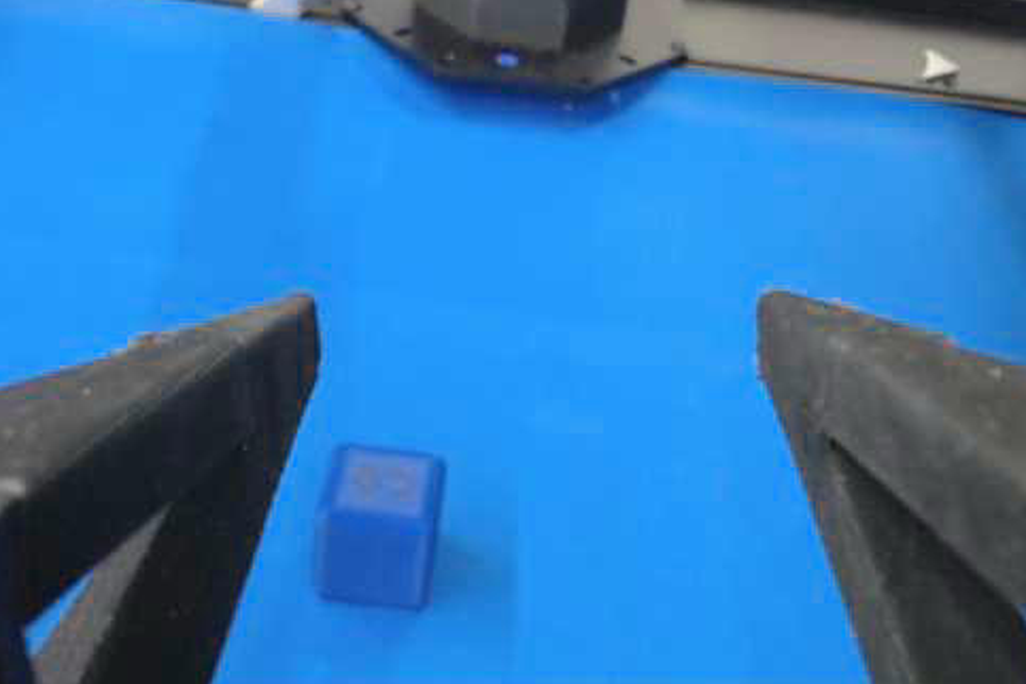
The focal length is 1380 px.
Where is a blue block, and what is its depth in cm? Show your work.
Position in the image: (381, 523)
Edges: (369, 607), (388, 451)
Apparent size = √((388 − 369)² + (607 − 451)²) = 157 px
True size ≈ 5.5 cm
Distance from the camera = focal length × true size ÷ apparent size = 1380 × 5.5 ÷ 157 = 48.3 cm
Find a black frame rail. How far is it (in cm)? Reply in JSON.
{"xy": [888, 62], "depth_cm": 86.9}
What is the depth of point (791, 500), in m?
0.547
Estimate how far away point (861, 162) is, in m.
0.755
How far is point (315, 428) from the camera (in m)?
0.541
